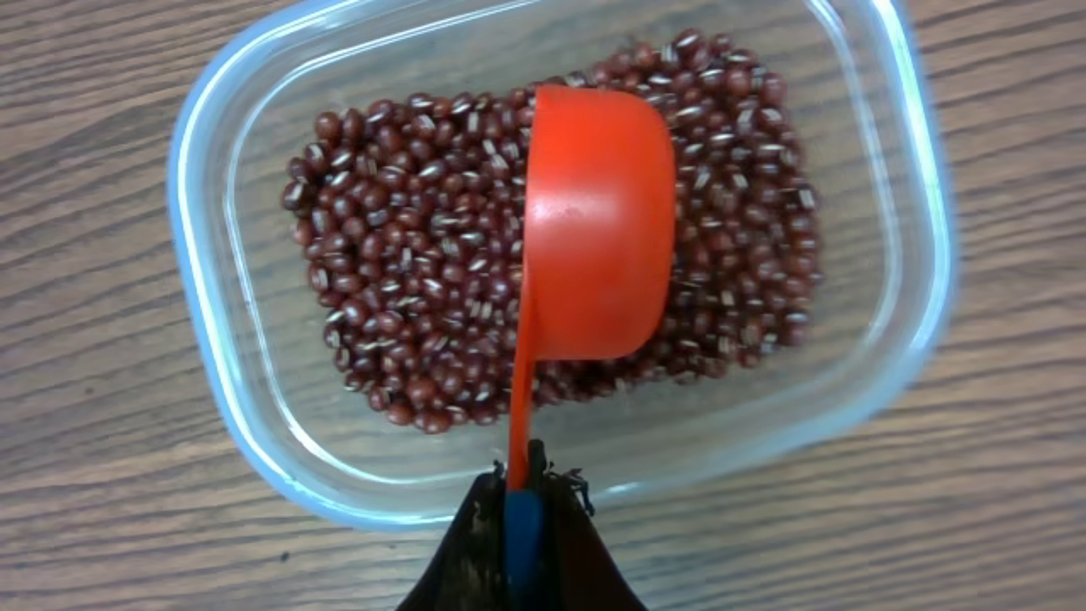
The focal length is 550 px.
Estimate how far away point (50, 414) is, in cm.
19.2
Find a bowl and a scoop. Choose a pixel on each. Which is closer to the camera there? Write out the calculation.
Bowl: at (333, 53), depth ≈ 18.6 cm
Scoop: at (601, 162), depth ≈ 10.0 cm
Depths: 10.0 < 18.6
Closer: scoop
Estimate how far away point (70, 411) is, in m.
0.192
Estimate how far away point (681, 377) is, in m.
0.147
